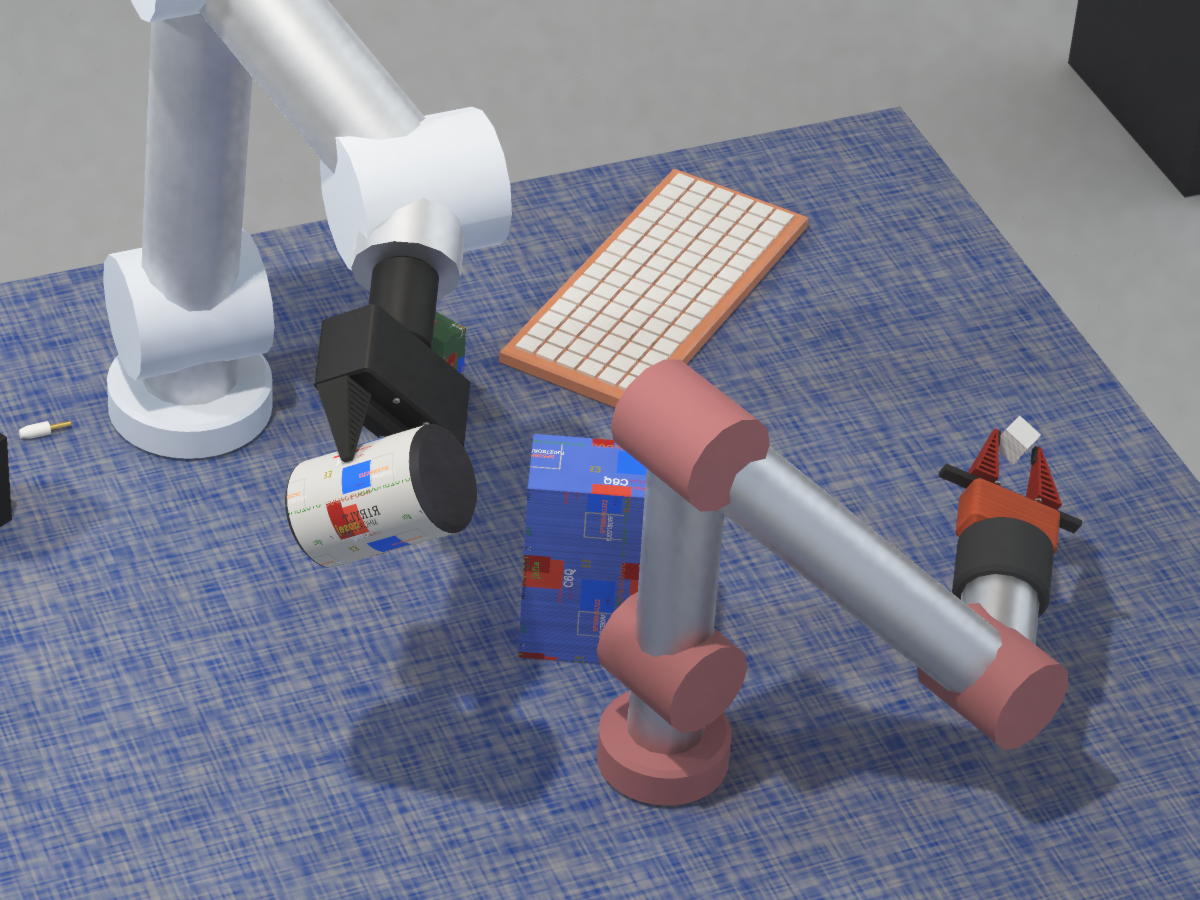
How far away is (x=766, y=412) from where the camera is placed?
9.832ft

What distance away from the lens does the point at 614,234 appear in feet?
10.316

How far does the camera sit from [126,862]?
258.3 centimetres

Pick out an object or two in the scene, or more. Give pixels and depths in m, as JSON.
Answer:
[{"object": "plug", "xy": [41, 429], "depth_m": 2.918}, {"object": "can", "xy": [381, 496], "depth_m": 2.445}]

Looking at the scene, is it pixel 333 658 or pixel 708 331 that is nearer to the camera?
pixel 333 658

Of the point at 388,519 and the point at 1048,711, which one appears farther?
the point at 1048,711

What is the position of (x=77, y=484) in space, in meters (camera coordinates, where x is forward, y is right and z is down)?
(2.884, -0.403, 0.027)

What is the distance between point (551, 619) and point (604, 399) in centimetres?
30.5

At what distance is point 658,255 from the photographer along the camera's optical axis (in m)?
3.123

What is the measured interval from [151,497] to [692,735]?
50.1cm

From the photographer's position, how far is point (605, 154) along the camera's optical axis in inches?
192.22

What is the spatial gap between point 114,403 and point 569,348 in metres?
0.372

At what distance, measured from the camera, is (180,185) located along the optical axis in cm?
274.3

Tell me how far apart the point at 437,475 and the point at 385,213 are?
21.4 centimetres

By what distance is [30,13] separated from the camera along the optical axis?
16.600 feet

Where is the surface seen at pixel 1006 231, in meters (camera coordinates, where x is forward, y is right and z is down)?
(4.801, 0.522, -0.281)

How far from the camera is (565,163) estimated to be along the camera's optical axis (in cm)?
486.2

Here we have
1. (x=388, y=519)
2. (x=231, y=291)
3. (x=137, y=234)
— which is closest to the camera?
(x=388, y=519)
